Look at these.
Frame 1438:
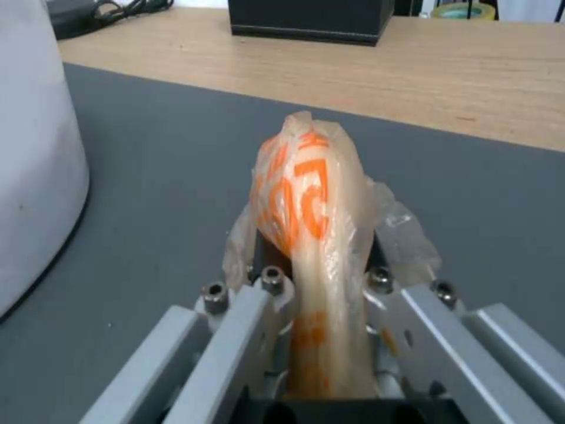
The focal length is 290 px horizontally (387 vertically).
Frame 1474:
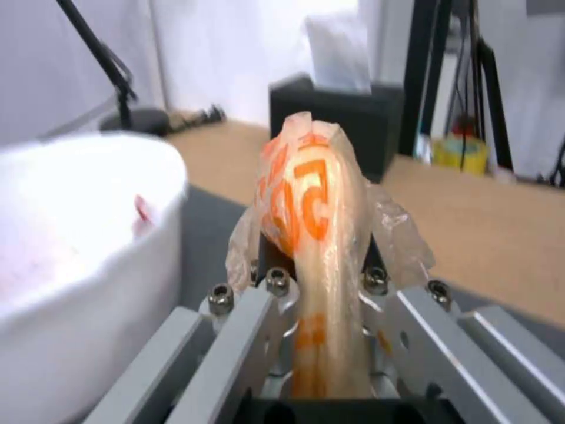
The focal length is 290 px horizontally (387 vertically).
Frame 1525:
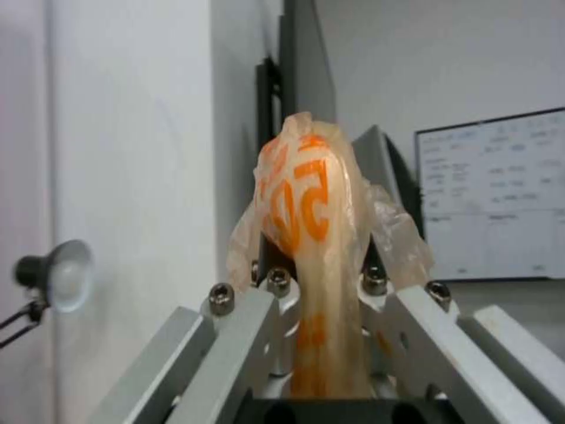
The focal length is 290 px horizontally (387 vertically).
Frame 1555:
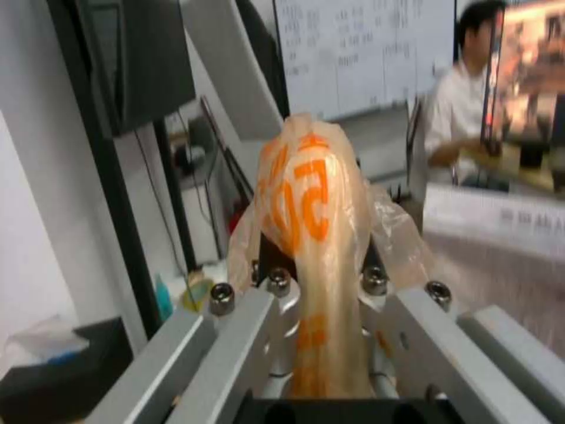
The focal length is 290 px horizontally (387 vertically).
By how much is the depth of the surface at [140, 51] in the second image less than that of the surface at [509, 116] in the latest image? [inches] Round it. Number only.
13
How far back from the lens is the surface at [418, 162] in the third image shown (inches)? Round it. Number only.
95
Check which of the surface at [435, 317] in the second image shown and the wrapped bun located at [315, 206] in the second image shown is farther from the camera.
wrapped bun located at [315, 206] in the second image shown
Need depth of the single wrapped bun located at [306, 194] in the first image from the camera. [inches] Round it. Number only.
4
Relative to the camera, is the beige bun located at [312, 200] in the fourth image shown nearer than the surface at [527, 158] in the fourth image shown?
Yes.
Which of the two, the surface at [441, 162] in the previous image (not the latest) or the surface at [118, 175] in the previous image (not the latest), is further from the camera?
surface at [441, 162] in the previous image (not the latest)
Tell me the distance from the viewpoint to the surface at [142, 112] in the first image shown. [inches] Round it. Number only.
10
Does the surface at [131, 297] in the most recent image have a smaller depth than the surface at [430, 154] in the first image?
No.
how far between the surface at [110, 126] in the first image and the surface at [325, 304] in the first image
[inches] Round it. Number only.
9
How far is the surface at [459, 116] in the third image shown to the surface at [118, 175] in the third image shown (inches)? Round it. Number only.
101
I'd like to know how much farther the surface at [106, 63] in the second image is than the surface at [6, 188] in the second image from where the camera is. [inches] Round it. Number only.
13
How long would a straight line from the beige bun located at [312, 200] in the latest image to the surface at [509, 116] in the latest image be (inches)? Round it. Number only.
52
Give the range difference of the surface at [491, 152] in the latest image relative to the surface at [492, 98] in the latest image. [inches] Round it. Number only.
10
